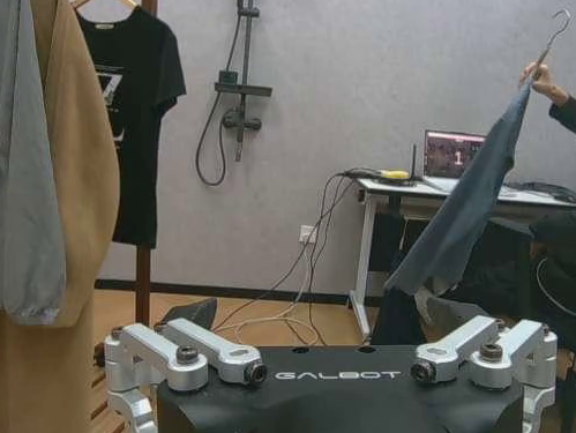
> Camera-to-point (319, 245) range?
(A) 7.93 m (B) 1.36 m (C) 2.44 m (D) 4.40 m
C
> Camera distance of point (188, 10)?
(A) 4.45 m (B) 2.17 m
B
> Quick one: depth of point (429, 37)?
(A) 5.29 m (B) 2.24 m (C) 3.45 m
B
> Report the depth value at point (210, 128).
(A) 3.94 m (B) 6.76 m (C) 2.30 m
C
